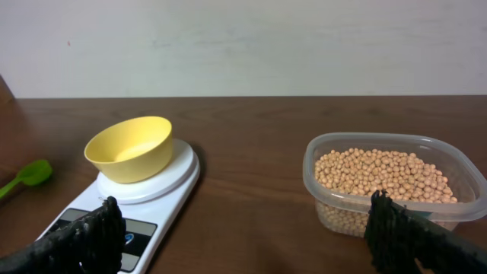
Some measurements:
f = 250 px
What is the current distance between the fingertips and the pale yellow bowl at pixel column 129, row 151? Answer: That's about 33.4 cm.
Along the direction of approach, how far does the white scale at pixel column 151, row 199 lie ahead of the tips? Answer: 17.4 cm along the approach axis.
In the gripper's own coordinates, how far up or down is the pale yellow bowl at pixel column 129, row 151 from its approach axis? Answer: You'd move 10.9 cm down.
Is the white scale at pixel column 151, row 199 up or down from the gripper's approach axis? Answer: You'd move down.
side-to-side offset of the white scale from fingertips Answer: Something like 11.4 cm left.
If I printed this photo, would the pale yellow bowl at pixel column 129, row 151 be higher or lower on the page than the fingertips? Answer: In the photo, the pale yellow bowl at pixel column 129, row 151 appears higher than the fingertips.
